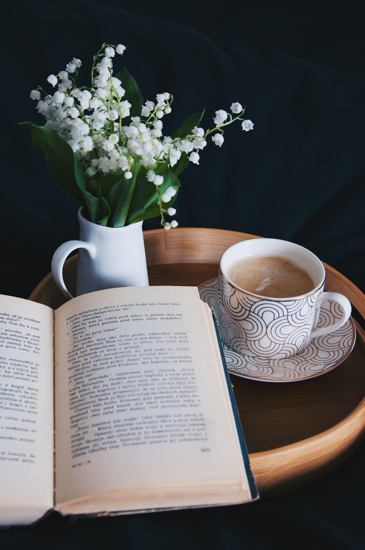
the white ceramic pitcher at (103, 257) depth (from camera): 68 centimetres
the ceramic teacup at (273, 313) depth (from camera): 64 centimetres
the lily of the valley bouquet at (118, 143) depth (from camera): 64 centimetres
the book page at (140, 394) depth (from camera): 58 centimetres
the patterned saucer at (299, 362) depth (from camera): 68 centimetres
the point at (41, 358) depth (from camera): 62 centimetres
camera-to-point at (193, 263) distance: 86 centimetres
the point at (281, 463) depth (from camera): 60 centimetres
